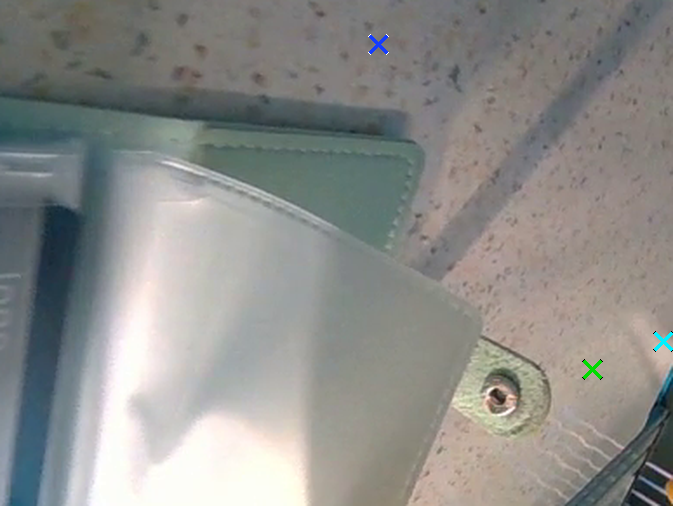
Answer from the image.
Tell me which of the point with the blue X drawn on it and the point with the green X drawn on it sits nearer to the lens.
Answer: Going with the point with the blue X drawn on it.
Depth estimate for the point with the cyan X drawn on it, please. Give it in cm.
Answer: 45.5 cm or so.
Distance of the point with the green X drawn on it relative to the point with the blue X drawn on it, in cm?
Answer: I get 27.2 cm.
